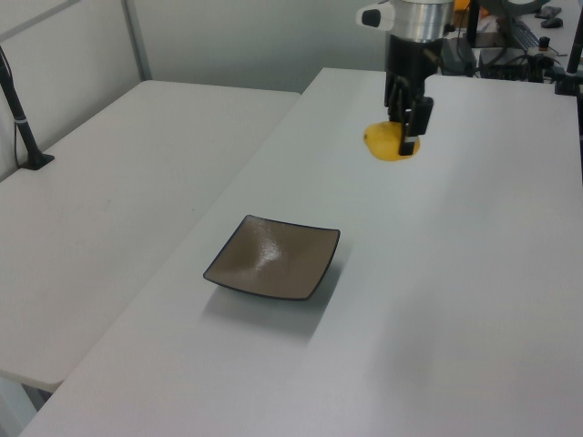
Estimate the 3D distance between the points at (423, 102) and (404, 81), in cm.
6.0
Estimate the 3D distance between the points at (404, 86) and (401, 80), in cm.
1.5
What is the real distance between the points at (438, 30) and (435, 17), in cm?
1.9
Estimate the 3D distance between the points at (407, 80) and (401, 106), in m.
0.039
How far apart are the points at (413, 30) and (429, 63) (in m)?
0.057
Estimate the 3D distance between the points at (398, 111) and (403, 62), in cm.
12.0
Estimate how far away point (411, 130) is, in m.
0.813
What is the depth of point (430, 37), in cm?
75.7
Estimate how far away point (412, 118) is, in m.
0.803
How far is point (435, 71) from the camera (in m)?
0.806
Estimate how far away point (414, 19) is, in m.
0.745
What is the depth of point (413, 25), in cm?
75.0
